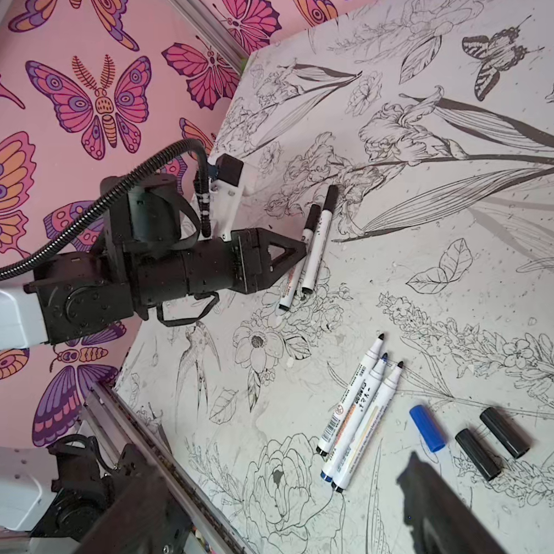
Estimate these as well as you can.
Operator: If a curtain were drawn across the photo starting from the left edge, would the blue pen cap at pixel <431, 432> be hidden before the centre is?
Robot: no
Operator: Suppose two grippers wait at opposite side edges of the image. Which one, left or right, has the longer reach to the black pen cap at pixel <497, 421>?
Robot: left
